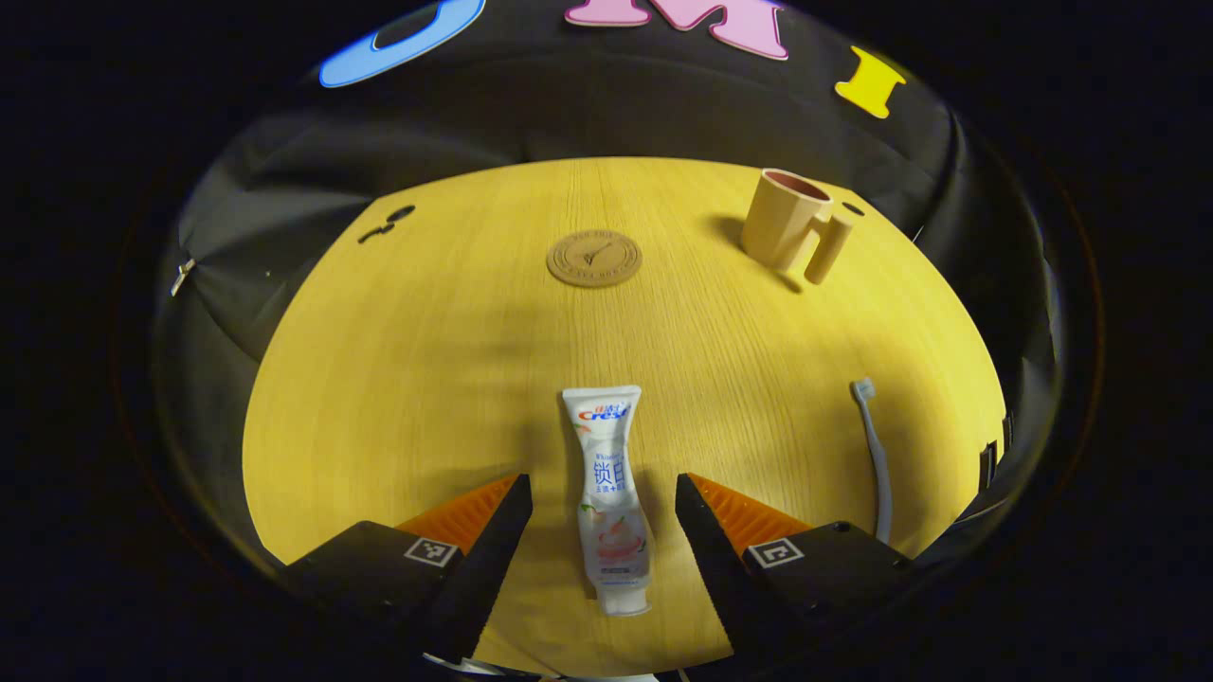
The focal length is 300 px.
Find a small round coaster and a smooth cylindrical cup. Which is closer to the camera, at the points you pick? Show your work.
Small round coaster: at (595, 254), depth ≈ 28.2 cm
Smooth cylindrical cup: at (793, 205), depth ≈ 19.6 cm
Comparison: 19.6 < 28.2
Closer: smooth cylindrical cup
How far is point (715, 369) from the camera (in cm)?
20.9
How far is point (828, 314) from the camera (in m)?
0.236
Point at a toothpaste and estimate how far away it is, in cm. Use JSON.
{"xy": [617, 550], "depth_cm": 12.2}
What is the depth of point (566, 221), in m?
0.326
